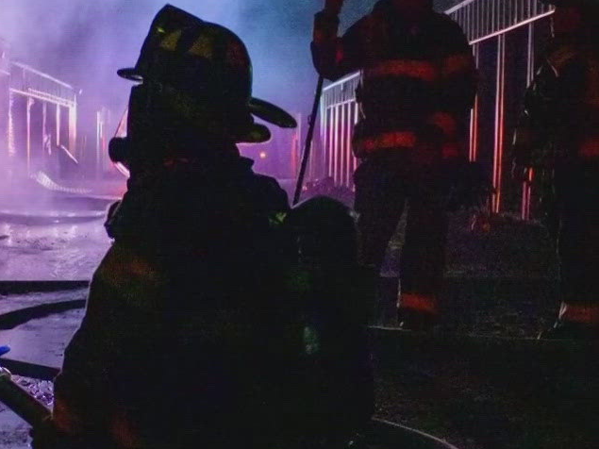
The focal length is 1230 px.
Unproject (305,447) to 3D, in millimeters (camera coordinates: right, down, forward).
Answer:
(11, 471, 2603)

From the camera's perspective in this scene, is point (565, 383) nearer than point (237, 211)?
No

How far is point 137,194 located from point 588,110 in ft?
16.0

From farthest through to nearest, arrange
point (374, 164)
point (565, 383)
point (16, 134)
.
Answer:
1. point (16, 134)
2. point (374, 164)
3. point (565, 383)

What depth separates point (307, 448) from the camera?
261 centimetres

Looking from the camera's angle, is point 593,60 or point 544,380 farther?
point 593,60

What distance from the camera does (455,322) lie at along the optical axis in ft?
25.3

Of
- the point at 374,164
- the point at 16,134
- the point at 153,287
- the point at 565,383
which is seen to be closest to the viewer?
the point at 153,287

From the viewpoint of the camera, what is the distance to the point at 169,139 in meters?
2.64

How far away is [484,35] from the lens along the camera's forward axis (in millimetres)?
20950

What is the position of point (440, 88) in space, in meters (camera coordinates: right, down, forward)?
(0.75, -0.73, 6.94)

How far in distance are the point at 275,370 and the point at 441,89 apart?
4581mm

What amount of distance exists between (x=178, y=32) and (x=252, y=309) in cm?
64

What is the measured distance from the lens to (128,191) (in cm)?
269

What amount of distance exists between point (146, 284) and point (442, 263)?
467cm

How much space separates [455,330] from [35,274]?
434 cm

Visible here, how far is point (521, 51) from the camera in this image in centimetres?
1889

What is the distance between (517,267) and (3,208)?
44.0 feet

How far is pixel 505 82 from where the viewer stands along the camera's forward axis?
63.5ft

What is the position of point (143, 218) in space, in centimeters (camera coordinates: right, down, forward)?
(-32, -1, 250)

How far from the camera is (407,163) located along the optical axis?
6907mm

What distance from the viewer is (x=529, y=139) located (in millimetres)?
7201

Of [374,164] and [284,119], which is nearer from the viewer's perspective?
[284,119]
